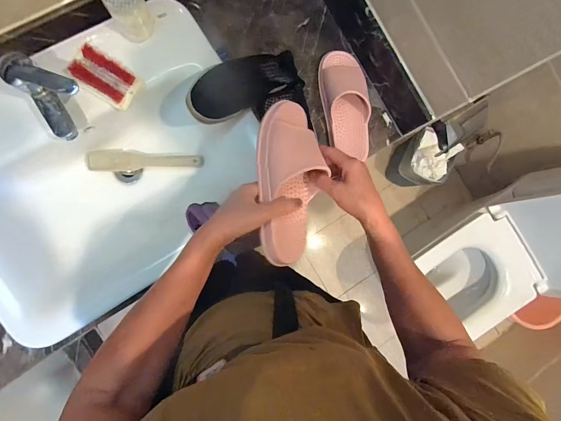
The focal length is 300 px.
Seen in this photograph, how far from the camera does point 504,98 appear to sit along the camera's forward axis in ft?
3.158

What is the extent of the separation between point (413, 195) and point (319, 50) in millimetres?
820

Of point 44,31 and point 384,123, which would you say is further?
point 384,123

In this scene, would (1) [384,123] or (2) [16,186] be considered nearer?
(2) [16,186]

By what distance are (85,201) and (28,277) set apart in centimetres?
15.4

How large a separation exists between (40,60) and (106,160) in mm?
181

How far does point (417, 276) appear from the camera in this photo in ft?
1.300

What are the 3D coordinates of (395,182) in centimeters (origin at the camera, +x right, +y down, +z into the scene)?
(47.8, -11.6, 123.7)

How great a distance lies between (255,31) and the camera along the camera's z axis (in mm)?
597

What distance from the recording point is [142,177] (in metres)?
0.601

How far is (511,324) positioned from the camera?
3.706ft

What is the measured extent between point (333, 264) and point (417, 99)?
0.770 meters

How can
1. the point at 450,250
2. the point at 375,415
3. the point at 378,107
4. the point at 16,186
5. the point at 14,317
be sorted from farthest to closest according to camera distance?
the point at 450,250 > the point at 378,107 > the point at 16,186 > the point at 14,317 > the point at 375,415

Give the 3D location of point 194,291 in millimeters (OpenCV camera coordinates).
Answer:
(-103, 97, 356)

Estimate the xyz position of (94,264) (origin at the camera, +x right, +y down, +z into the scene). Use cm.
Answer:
(-31.2, 9.0, 49.7)

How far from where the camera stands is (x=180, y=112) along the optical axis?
552 mm

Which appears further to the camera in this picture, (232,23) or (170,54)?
(232,23)

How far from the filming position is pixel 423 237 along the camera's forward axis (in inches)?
49.12

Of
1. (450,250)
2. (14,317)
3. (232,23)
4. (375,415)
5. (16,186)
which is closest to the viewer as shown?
(375,415)

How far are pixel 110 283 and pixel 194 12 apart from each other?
20.16 inches

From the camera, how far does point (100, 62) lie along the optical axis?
1.498 feet

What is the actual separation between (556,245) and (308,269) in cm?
77.8

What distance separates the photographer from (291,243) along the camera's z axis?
441mm
